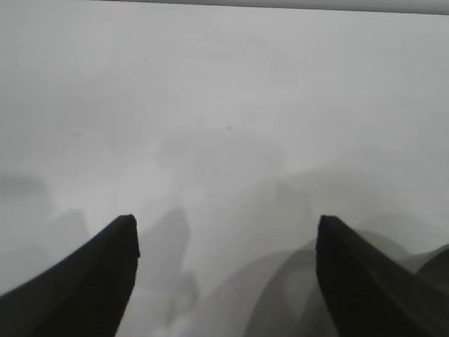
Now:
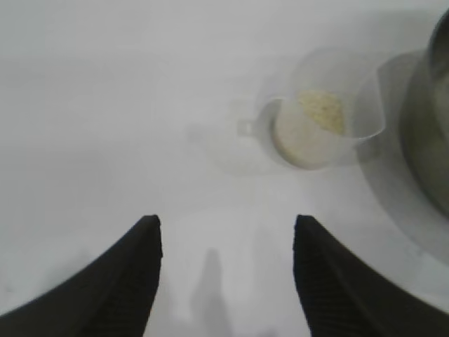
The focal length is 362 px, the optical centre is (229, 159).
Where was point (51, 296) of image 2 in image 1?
on the gripper
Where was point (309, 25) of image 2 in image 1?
[158, 236]
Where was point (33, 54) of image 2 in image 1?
out of view
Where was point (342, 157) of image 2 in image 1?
out of view
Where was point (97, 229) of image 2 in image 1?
out of view
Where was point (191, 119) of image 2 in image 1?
out of view
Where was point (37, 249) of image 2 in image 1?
out of view
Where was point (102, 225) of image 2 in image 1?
out of view
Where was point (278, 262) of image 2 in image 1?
out of view
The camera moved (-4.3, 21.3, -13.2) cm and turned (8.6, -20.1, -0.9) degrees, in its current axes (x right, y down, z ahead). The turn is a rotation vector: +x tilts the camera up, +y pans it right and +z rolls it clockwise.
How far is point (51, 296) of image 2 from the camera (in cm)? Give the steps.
Match in image 1: it moves with the camera, so can't triangulate
Depth: about 7.4 cm
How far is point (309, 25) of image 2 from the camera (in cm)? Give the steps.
Match in image 1: (158, 236)
Lens distortion: small
With the camera's turn undone = (158, 236) rotated by (-8.6, 20.1, 0.9) degrees = (285, 295)
Parallax in y = 295 - 25 = 270 px
Pixels from centre = 295 - 159 = 136 px
Depth = (focal length * move down - pixels from centre * move ahead) / parallax = (362 * 21.3 - 136 * (-13.2)) / 270 = (7710.6 - (-1795.2)) / 270 = 9505.8 / 270 = 35.2 cm
